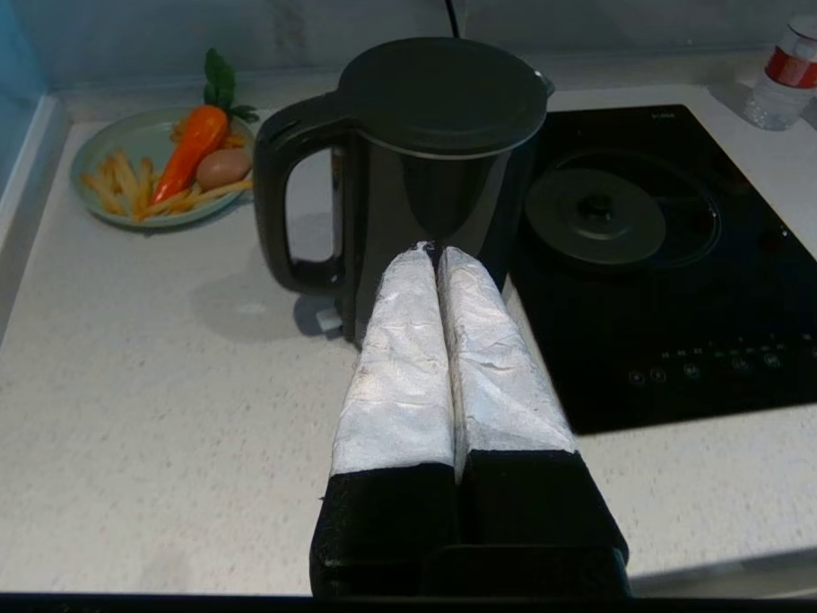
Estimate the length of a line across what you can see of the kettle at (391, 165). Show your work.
True span ≈ 24.2 cm
Endpoints: (348, 338), (423, 38)
Span in pixels = √((423 - 348)² + (338 - 38)²) = 309 px
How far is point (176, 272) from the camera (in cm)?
55.7
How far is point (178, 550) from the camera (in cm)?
39.4
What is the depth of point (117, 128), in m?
0.67
